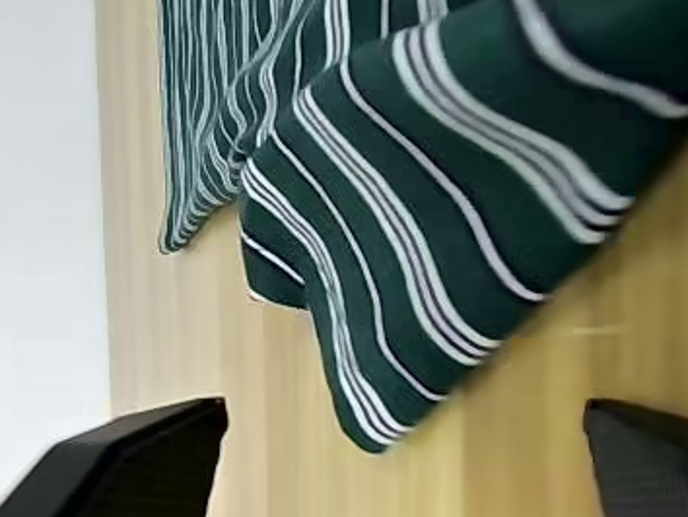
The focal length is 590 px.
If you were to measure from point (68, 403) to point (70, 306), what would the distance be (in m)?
0.107

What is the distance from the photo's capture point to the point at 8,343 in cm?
64.8

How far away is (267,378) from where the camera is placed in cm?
24.9

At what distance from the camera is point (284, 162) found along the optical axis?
0.164 metres

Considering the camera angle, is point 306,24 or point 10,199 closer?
point 306,24

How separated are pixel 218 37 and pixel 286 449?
0.188m

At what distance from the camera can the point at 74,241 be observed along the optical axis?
690mm

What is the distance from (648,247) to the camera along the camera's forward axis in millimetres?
96

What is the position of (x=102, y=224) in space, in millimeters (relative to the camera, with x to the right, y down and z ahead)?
(-267, -34, 695)

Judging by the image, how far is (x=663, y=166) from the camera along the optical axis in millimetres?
92

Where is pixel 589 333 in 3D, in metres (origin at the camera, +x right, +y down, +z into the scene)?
(0.046, 0.014, 0.105)

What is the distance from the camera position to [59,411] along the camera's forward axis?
2.168ft

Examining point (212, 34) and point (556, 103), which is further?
point (212, 34)

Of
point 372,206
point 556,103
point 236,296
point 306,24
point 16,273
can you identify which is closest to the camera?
point 556,103

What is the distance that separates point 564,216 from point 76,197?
68.3 cm

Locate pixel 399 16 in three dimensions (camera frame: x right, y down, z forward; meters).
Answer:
(0.013, -0.053, 0.140)

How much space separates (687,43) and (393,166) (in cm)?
6.2

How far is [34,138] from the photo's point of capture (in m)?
0.686

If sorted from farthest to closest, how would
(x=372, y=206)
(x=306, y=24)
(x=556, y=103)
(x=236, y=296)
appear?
(x=236, y=296), (x=306, y=24), (x=372, y=206), (x=556, y=103)

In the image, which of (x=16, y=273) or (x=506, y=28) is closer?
(x=506, y=28)

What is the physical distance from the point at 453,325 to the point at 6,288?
2.130 ft

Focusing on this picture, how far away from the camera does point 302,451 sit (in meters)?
0.216
